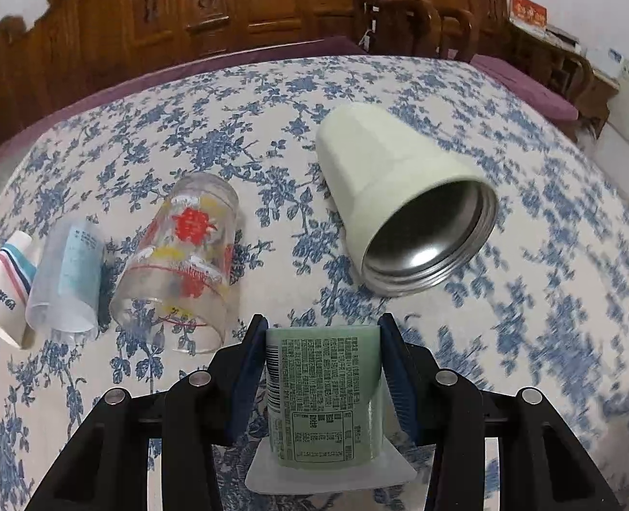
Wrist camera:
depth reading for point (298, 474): 3.3 inches
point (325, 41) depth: 35.7 inches
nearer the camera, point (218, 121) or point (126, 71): Point (218, 121)
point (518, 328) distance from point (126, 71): 53.5 inches
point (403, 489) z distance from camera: 4.6 inches
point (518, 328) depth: 6.7 inches
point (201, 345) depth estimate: 6.7 inches
